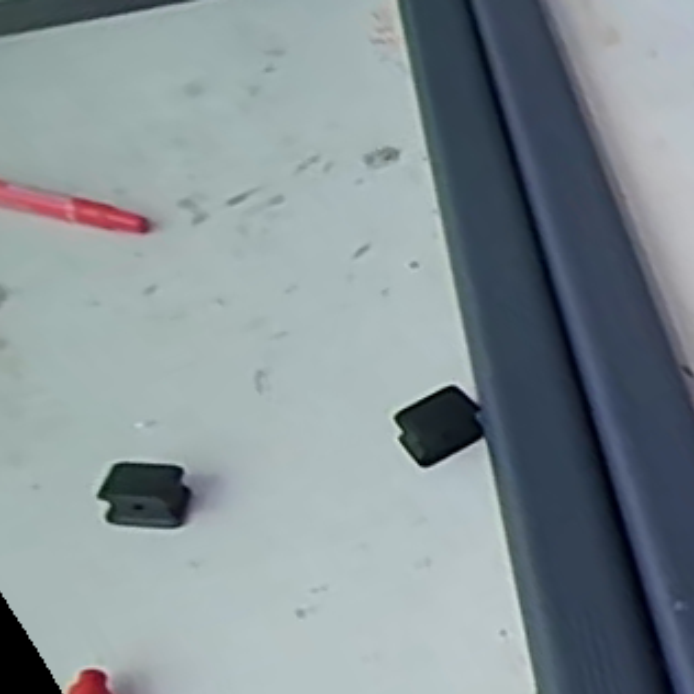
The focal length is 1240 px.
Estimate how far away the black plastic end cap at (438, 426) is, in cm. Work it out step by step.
Edges: (402, 446), (478, 405)
Actual size ≈ 2.4 cm
Size in pixels = sqrt((478 - 402)^2 + (446 - 405)^2) = 86 px
Depth = focal length * actual size / size in pixels = 1240 * 2.4 / 86 = 34.6 cm
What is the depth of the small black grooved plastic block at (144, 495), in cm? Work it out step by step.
Edges: (97, 495), (191, 495)
Actual size ≈ 2.6 cm
Size in pixels = 191 - 97 = 94 px
Depth = focal length * actual size / size in pixels = 1240 * 2.6 / 94 = 34.3 cm
